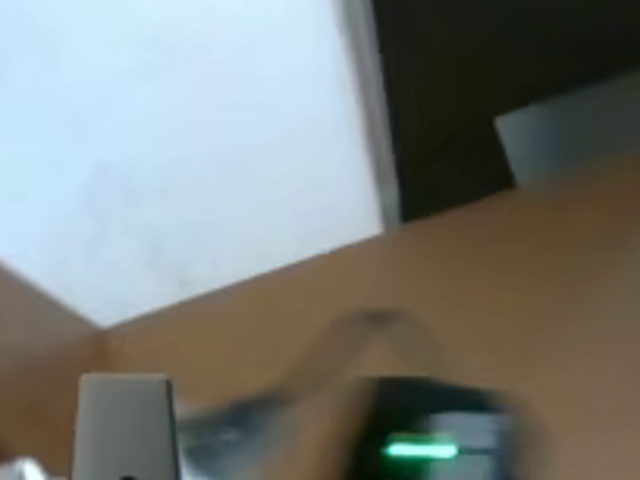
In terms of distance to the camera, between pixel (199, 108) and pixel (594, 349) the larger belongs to pixel (594, 349).
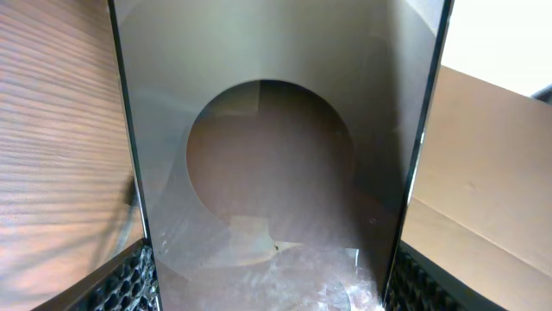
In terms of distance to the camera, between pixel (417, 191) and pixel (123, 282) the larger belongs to pixel (417, 191).
